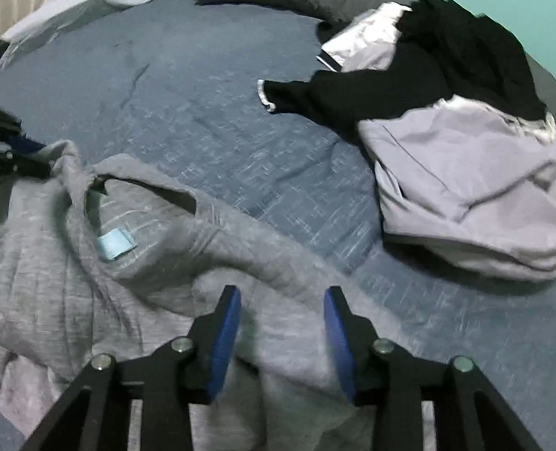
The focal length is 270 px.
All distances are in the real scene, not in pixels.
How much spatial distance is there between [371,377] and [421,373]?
0.015 m

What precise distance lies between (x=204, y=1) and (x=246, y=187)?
796 mm

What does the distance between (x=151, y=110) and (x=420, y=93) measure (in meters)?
0.362

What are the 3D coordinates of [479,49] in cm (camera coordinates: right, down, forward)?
(31.2, -27.5, 27.1)

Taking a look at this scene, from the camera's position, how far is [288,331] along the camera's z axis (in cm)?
13.6

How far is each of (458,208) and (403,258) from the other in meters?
0.093

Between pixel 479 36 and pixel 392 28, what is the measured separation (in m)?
0.155

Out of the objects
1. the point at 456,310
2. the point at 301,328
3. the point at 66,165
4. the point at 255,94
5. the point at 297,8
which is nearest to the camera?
the point at 301,328

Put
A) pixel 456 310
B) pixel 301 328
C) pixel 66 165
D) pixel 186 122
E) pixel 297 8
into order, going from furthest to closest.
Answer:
pixel 297 8, pixel 186 122, pixel 456 310, pixel 66 165, pixel 301 328

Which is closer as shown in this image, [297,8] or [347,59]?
[347,59]

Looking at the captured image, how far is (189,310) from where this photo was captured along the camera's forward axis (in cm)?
14.2

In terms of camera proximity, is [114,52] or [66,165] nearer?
[66,165]

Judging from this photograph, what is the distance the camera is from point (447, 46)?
0.279 m

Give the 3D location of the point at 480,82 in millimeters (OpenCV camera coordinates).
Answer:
(297, -211, 280)

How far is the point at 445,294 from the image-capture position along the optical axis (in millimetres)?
225

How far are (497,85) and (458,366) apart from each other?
43.7 centimetres

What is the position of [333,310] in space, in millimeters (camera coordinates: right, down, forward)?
(22, 34, 104)

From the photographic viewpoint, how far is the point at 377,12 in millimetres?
398

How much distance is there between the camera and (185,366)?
0.230 ft

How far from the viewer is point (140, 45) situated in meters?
0.454

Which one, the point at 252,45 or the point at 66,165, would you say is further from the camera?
the point at 252,45

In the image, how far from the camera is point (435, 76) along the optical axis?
0.301 m

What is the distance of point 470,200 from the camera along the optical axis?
255 mm
